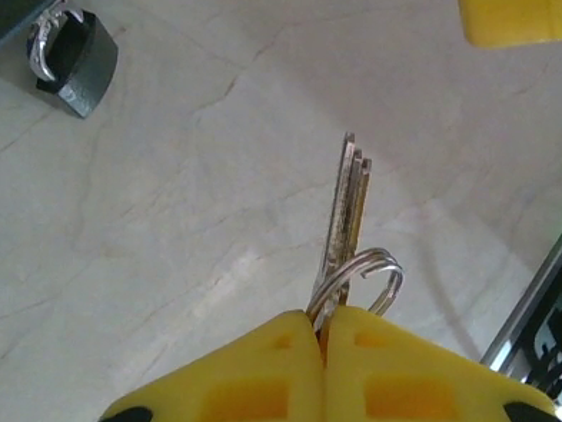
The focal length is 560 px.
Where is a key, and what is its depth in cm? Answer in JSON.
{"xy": [346, 195], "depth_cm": 9.4}
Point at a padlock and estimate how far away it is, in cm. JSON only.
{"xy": [73, 62], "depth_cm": 18.7}
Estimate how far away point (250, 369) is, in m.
0.071
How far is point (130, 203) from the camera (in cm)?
22.5
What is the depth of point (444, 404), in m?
0.069
